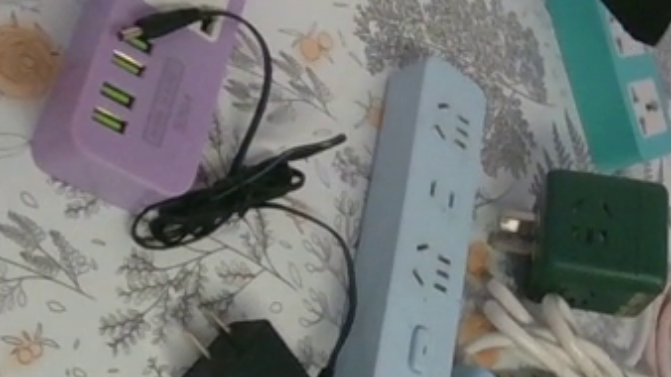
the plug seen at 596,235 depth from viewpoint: 40.4 centimetres
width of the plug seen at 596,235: 8.0 centimetres
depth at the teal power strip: 50.4 centimetres
